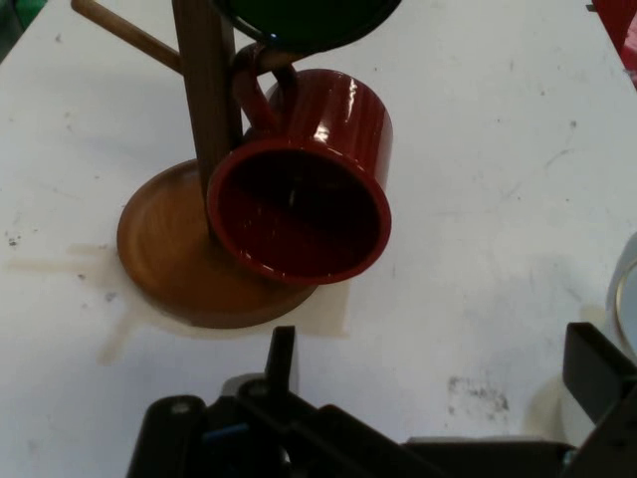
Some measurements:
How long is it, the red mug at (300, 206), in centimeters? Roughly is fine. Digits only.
13
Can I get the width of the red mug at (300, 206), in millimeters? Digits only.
81
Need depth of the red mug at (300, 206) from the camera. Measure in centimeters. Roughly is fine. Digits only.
39
